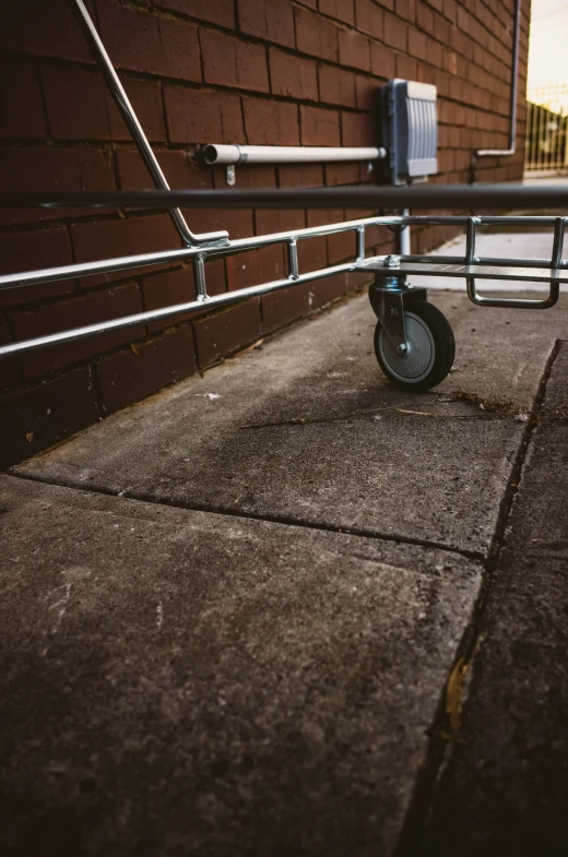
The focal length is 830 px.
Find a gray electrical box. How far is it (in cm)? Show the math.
Pixel: (410, 130)
Edges: (407, 81), (412, 179)
Size in the image = sqrt((412 - 407)^2 + (179 - 81)^2) = 98 px
Real size: about 22.7 cm
Distance from the camera = focal length * real size / size in the image = 830 * 22.7 / 98 = 192.3 cm
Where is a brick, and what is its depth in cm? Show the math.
Pixel: (77, 319)
Edges: (21, 357), (141, 300)
Size in the image = sqrt((141 - 21)^2 + (357 - 300)^2) = 133 px
Real size: about 17.2 cm
Distance from the camera = focal length * real size / size in the image = 830 * 17.2 / 133 = 107.3 cm
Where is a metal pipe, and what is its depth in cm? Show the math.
Pixel: (286, 154)
Edges: (205, 154), (385, 154)
Size in the image = 385 - 205 = 180 px
Real size: about 30.4 cm
Distance from the camera = focal length * real size / size in the image = 830 * 30.4 / 180 = 140.2 cm
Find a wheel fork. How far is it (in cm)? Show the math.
Pixel: (393, 302)
Edges: (389, 256), (401, 356)
Size in the image = sqrt((401 - 389)^2 + (356 - 256)^2) = 101 px
Real size: about 13.4 cm
Distance from the camera = focal length * real size / size in the image = 830 * 13.4 / 101 = 110.1 cm
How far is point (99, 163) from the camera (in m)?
1.089
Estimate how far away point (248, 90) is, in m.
1.369
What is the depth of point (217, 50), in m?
1.282
